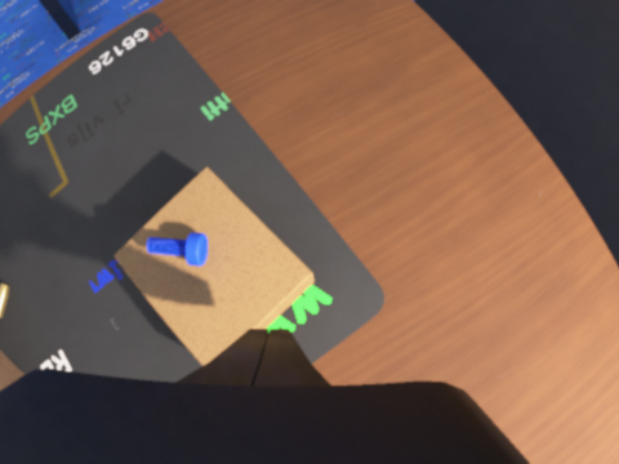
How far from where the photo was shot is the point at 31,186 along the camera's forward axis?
0.236m

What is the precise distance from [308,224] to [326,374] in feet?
0.268

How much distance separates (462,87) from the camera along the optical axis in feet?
0.797

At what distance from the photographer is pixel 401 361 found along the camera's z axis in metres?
0.202

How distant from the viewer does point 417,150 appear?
0.232 meters

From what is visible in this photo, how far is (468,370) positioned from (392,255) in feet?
0.253

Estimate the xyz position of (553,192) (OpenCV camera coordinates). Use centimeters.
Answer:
(15.5, -2.5, 22.2)

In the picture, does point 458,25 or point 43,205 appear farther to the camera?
point 458,25

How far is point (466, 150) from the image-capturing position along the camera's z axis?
0.758 feet

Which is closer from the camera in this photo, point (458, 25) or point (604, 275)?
point (604, 275)

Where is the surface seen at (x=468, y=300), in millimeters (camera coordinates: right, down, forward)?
(88, 38, 208)

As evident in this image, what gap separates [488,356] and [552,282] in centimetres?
6.1

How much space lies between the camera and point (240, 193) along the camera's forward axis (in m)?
0.228

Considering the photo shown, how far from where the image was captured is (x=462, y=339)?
20.3cm

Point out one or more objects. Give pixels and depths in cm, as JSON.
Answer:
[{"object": "box", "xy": [227, 273], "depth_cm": 18.4}, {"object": "bolt", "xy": [181, 248], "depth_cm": 17.7}]

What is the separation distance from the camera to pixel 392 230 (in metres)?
0.220

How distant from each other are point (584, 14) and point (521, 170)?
18.4 cm
